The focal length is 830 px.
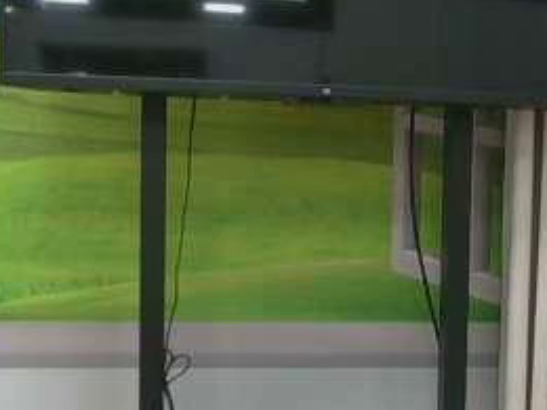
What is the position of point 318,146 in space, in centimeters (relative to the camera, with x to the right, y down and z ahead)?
(8.4, -10.6, 153.2)

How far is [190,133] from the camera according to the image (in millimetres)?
1513

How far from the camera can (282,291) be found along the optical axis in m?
1.520

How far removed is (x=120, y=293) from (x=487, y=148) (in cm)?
72.5

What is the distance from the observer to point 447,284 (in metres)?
1.424

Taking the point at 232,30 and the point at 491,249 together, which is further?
the point at 491,249

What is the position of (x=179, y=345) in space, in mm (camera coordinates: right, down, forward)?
(-171, 261, 1505)

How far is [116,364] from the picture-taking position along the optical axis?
4.908 feet

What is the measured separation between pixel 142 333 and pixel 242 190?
32.7 centimetres

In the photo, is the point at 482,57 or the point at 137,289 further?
the point at 137,289

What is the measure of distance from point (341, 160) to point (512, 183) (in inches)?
12.22

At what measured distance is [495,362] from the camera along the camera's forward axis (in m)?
1.532

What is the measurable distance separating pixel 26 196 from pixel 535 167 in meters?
0.903

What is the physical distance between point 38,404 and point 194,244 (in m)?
0.407

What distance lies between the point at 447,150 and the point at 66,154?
675 mm

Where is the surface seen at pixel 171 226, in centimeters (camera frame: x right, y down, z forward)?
(-18.4, 4.0, 150.6)

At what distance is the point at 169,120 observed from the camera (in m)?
1.509

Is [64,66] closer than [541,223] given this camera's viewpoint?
Yes

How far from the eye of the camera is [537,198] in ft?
4.688

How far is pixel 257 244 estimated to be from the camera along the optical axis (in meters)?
1.519

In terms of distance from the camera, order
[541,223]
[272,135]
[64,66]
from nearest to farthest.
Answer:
[64,66], [541,223], [272,135]

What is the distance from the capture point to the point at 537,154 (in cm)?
143.6

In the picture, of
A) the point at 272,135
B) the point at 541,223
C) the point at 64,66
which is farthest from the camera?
the point at 272,135
